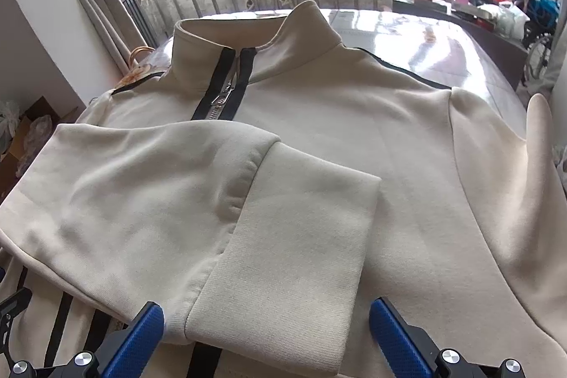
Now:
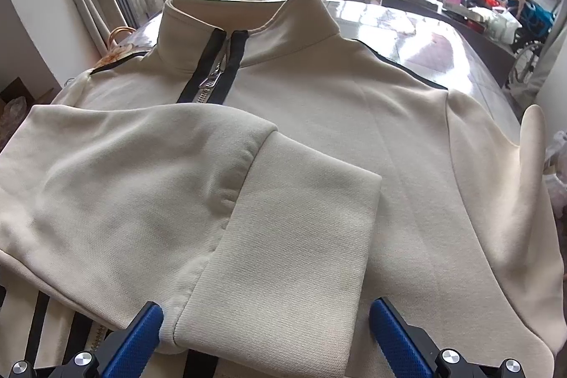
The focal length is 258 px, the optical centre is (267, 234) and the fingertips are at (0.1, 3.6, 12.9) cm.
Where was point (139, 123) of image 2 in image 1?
[156, 139]
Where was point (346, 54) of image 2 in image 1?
[349, 63]
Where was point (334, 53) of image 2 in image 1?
[337, 64]
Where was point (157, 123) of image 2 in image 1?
[172, 139]
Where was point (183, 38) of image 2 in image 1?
[195, 58]
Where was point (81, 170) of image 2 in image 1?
[104, 183]
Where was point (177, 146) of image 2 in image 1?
[189, 159]
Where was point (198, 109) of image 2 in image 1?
[208, 125]
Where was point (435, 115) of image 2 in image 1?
[438, 116]
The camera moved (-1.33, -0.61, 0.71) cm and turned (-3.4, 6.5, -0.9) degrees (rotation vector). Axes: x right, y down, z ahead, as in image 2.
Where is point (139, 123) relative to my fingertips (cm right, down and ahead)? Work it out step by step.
Match in image 1: (156, 139)
Lens distortion: too large to triangulate
Estimated depth ≈ 15.8 cm
Right of the camera ≈ -9.3 cm
Down from the camera ≈ -8.1 cm
Offset = (right, down, depth) − fingertips = (-9.3, -8.1, 15.8) − (0.1, 3.6, 12.9) = (-9.4, -11.7, 2.9) cm
Would the fingertips close on that exact spot? no
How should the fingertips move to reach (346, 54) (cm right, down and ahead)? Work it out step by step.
Match in image 1: (349, 63)
Lens distortion: noticeable, but triangulation still works here
Without the rotation = (349, 63) rotated by (3.4, -6.5, 0.9) degrees = (323, 47)
Disparity in x = 323 − 346 = -23 px
Pixels from centre = 323 − 267 = 56 px
Depth = (focal length × move right − pixels from centre × move ahead) / disparity = (258 × (-1.33) − 56 × 0.71) / (-23) = (-343.14 − 39.76) / (-23) = -382.9 / (-23) = 16.6 cm
Right of the camera ≈ 6.6 cm
Down from the camera ≈ -14.8 cm
Offset = (right, down, depth) − fingertips = (6.6, -14.8, 16.6) − (0.1, 3.6, 12.9) = (6.5, -18.4, 3.7) cm
Would the fingertips close on that exact spot? no
